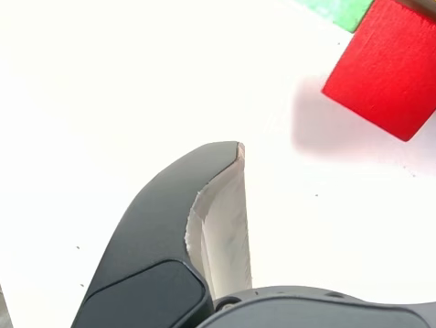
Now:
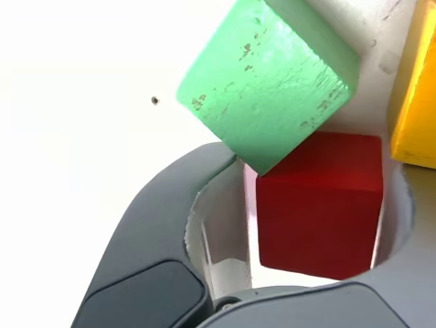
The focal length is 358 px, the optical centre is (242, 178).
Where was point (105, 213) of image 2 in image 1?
[134, 73]
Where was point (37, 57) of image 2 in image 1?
out of view
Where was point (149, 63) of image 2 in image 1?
out of view
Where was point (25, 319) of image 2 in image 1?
[21, 193]
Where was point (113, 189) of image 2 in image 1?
[149, 46]
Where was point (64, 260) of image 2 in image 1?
[78, 126]
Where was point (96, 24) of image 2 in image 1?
out of view
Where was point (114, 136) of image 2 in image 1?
out of view
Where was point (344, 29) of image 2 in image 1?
out of view
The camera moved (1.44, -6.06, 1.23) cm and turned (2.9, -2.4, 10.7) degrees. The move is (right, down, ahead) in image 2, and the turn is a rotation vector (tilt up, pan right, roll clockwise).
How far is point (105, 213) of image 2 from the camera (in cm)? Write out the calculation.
In image 1: (134, 73)
Lens distortion: small
With the camera's turn undone = (134, 73) rotated by (-2.9, 2.4, -10.7) degrees = (136, 113)
Parallax in y = 113 − 213 = -100 px
Pixels from centre = 113 − 178 = -65 px
Depth = (focal length × move down − pixels from centre × move ahead) / parallax = (358 × (-6.06) − (-65) × 1.23) / (-100) = (-2169.48 − (-79.95)) / (-100) = -2089.53 / (-100) = 20.9 cm
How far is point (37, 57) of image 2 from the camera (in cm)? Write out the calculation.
In image 1: out of view, so can't triangulate
Estimated depth ≈ 16.7 cm
